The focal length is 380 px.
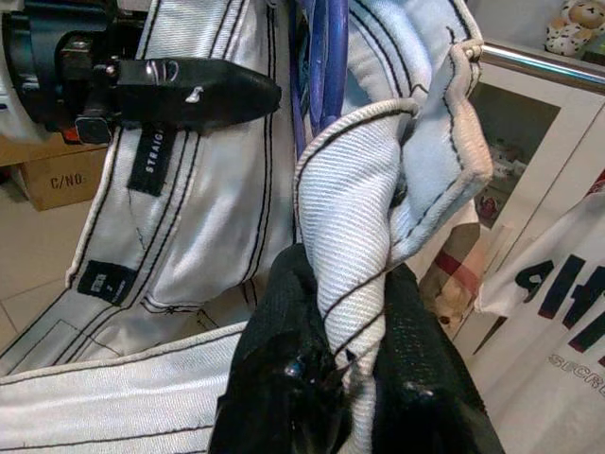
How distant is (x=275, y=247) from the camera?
19.5 centimetres

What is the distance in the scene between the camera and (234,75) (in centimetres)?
16.4

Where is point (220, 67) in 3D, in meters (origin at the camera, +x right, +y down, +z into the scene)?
(-0.034, -0.066, 0.161)

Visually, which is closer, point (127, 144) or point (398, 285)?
point (398, 285)

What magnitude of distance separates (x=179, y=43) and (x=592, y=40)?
1.130m

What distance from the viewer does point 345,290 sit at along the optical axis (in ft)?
0.200

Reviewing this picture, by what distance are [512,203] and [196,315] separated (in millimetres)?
846

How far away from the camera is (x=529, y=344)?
1.872 ft

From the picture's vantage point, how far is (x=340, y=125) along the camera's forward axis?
0.069 m

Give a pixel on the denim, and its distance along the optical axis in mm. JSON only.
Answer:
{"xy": [350, 256], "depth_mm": 62}

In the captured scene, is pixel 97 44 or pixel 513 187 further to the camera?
pixel 513 187

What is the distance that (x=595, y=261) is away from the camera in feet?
1.631

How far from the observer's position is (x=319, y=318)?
0.206 ft

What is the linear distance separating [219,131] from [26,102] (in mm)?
87

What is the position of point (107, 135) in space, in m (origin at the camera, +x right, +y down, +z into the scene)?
(-0.087, -0.039, 0.169)

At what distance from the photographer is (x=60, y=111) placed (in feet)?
0.584

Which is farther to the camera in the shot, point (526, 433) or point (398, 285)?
point (526, 433)
